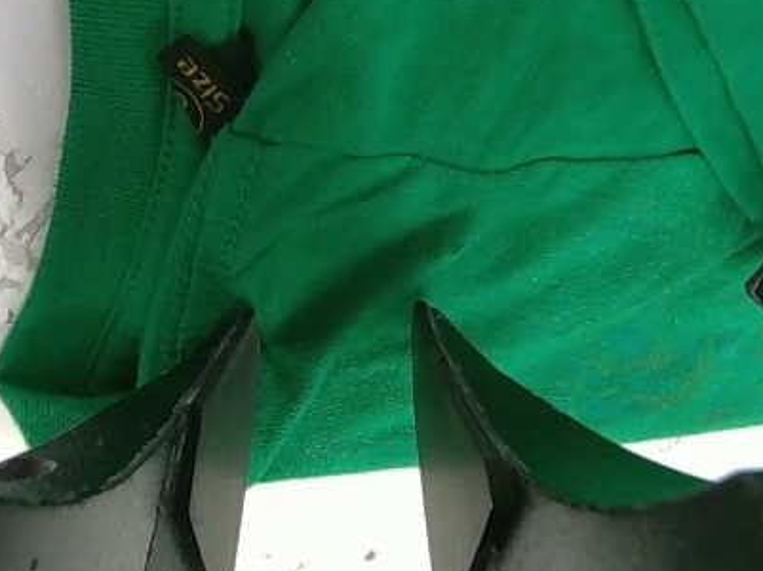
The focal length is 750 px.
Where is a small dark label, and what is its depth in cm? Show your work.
Pixel: (210, 90)
Opposite edges: (199, 42), (237, 115)
Size in pixels = sqrt((237 - 199)**2 + (115 - 42)**2) = 82 px
Actual size ~ 1.3 cm
Depth = focal length * actual size / size in pixels = 750 * 1.3 / 82 = 11.9 cm
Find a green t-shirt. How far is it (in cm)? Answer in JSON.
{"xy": [596, 31], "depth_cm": 13.6}
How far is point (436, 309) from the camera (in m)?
0.148
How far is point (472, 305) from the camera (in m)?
0.157
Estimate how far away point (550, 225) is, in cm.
15.2
